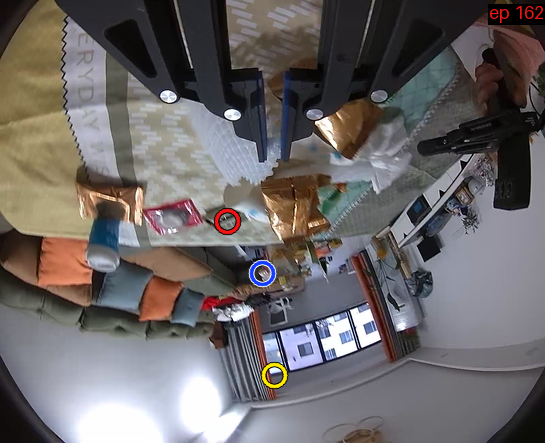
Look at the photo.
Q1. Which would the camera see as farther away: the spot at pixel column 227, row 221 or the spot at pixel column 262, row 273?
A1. spot at pixel column 262, row 273

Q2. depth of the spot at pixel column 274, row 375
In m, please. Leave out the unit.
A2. 3.430

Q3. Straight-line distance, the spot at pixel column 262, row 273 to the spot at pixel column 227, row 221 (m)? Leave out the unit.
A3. 1.212

